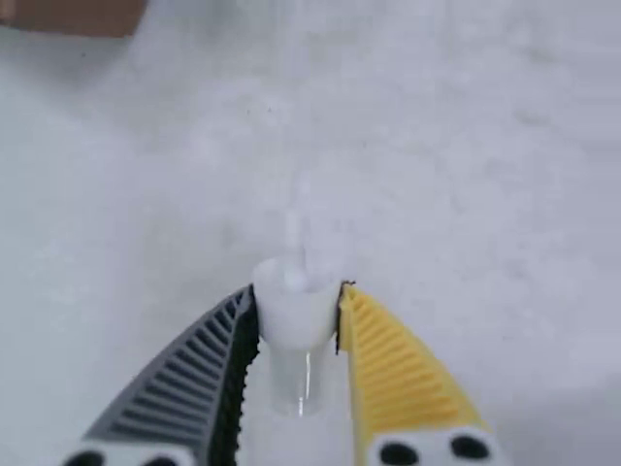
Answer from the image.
**How far from the camera would you say point column 439, row 178 is?**
around 0.156 meters

**Range to point column 69, row 292?**
around 0.231 meters

**How far away does point column 70, row 111 sit from the point where this was shot?**
around 0.195 meters

**Say how far point column 69, row 292 is from point column 206, row 329.**
around 0.159 meters

**Judging from the image, how far is point column 439, row 178 from point column 472, row 167?**
around 0.011 meters

